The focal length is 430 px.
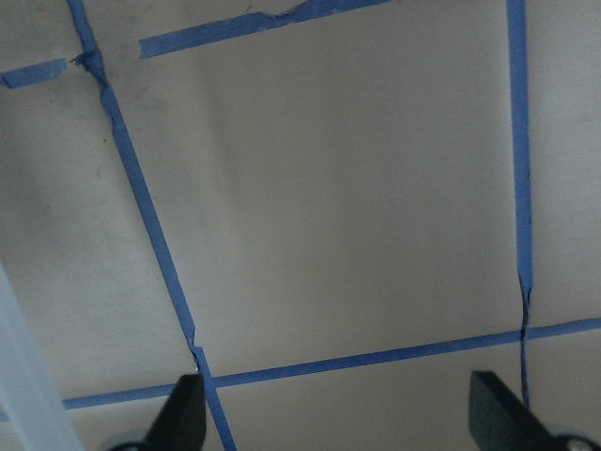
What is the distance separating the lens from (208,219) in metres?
0.288

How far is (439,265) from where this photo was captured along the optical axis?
0.297 meters

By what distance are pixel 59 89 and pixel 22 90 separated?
23mm

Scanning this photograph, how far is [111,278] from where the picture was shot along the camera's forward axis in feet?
1.004

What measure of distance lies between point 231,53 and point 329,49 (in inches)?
2.22

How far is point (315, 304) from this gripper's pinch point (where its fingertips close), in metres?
0.150

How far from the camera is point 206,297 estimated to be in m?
0.310

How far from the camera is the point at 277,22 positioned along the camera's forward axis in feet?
0.801

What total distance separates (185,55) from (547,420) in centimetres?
37.8

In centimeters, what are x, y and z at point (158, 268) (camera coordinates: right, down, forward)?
(-10.3, 3.2, 30.2)

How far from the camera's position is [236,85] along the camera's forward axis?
0.842ft

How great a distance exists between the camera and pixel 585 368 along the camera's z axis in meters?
0.326

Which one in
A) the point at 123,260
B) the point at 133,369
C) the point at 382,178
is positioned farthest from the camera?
the point at 133,369

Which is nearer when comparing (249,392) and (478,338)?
(478,338)

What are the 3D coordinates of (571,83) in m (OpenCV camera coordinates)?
(0.155, -0.081, 0.252)

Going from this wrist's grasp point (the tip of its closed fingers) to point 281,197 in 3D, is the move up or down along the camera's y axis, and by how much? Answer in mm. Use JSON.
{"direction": "up", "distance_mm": 76}

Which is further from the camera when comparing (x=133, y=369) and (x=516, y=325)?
(x=133, y=369)

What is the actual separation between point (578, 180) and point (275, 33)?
0.681 feet

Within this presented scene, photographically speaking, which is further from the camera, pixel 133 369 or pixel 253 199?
pixel 133 369

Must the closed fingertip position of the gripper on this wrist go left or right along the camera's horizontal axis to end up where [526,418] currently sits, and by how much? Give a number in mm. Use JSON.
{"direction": "right", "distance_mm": 47}

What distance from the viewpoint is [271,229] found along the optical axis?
0.290 meters

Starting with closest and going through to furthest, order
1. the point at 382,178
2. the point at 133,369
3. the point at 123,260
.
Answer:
the point at 382,178
the point at 123,260
the point at 133,369

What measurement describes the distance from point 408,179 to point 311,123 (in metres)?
0.071

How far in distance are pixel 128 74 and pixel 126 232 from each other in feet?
0.336

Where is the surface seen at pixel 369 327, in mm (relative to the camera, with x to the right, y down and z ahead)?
(46, 76, 316)

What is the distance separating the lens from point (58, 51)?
0.252 metres

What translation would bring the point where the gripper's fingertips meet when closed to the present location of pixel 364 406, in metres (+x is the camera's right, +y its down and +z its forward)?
(0.035, 0.085, 0.183)
